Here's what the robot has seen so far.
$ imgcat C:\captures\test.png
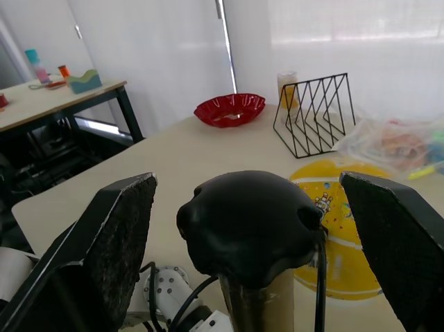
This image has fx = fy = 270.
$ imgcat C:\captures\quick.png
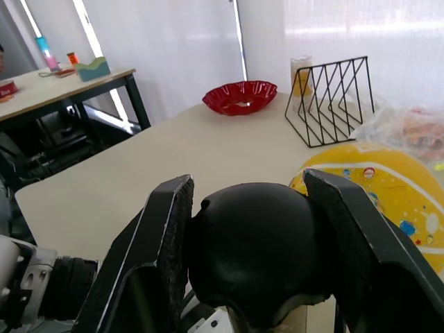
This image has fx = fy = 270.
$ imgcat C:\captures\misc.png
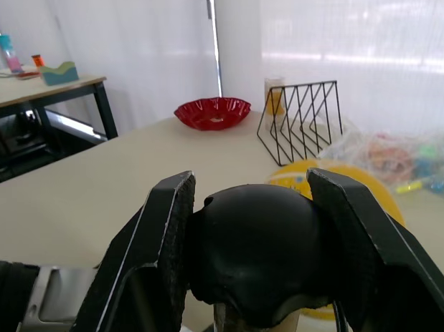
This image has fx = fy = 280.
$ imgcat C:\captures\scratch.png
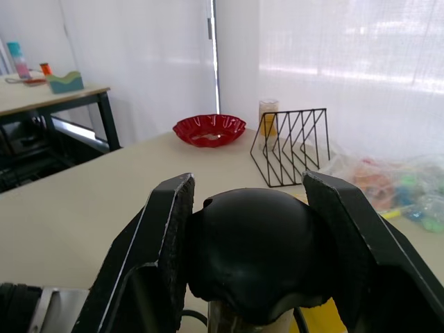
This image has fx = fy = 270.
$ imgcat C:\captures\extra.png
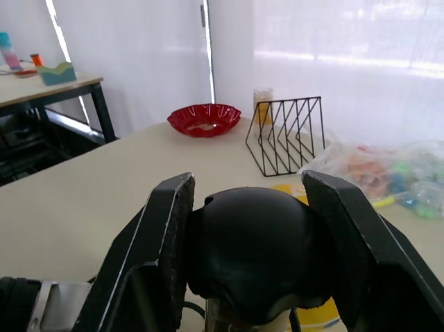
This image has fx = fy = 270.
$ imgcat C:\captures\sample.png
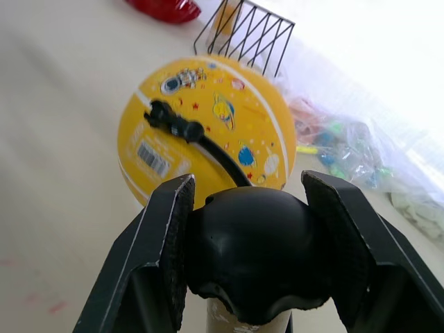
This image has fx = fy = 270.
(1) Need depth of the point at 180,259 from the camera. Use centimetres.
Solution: 7.3
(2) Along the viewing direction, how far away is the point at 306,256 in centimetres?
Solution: 6.7
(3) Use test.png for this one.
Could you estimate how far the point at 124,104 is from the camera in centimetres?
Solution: 157.2
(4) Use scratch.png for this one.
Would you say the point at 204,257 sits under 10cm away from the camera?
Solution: yes
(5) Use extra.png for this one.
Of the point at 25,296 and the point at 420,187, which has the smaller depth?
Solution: point at 25,296
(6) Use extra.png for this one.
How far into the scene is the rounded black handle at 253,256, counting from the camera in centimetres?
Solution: 6.5
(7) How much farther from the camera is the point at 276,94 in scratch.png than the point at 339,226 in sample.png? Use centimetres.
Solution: 85.0
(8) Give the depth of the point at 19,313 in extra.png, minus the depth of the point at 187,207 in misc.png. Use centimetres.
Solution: 17.5
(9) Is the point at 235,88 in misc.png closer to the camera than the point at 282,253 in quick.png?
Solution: no
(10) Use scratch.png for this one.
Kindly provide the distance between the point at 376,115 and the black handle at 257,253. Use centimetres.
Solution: 79.2
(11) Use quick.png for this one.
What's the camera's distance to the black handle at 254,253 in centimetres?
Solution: 6.7
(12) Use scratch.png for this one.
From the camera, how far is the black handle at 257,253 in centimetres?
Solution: 6.6
